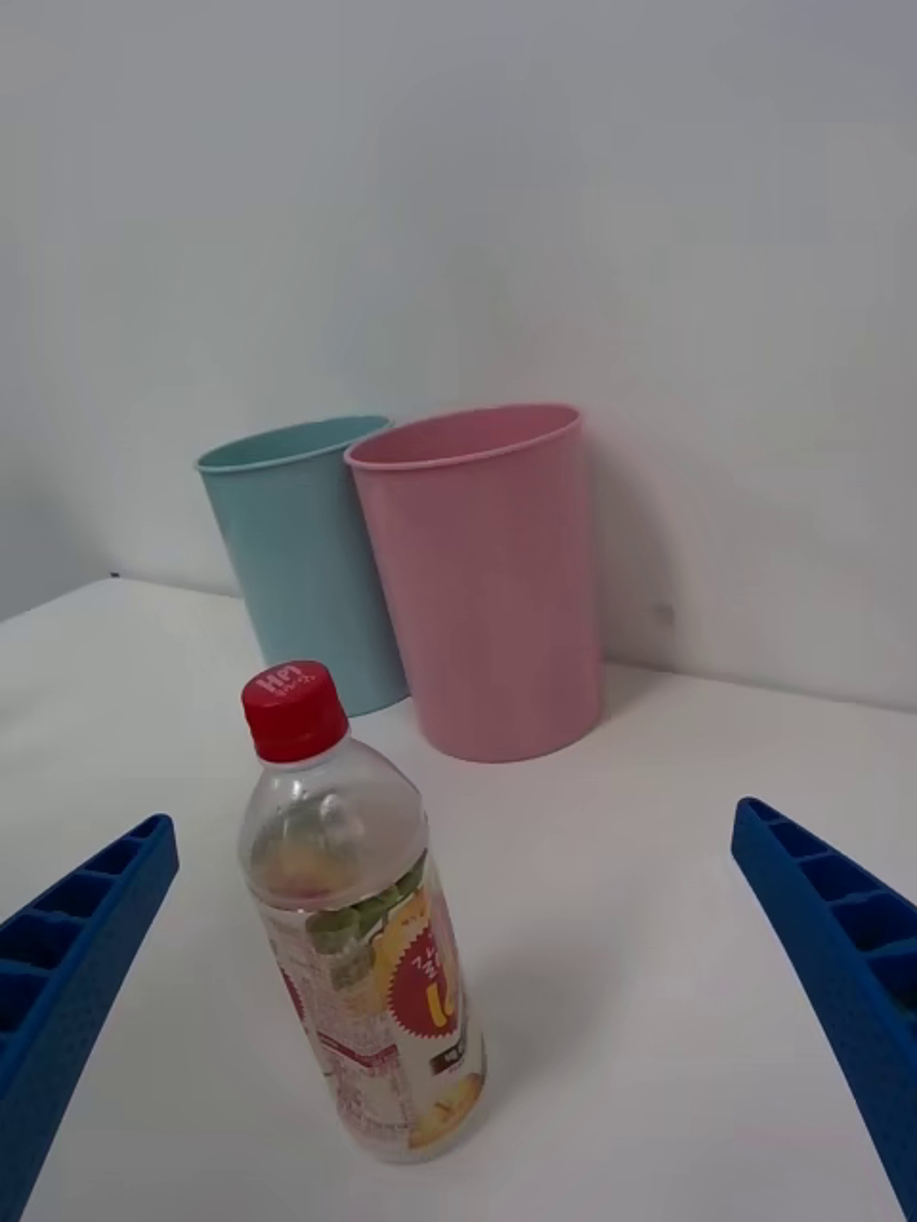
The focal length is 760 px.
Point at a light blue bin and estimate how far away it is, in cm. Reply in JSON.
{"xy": [297, 541], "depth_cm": 56.1}
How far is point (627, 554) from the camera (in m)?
0.587
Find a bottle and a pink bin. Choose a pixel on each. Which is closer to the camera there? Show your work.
Bottle: pixel (339, 863), depth ≈ 24.6 cm
Pink bin: pixel (486, 548), depth ≈ 46.6 cm
Compare the depths: 24.6 < 46.6
Answer: bottle
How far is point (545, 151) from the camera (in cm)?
48.9
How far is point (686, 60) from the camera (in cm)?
42.3
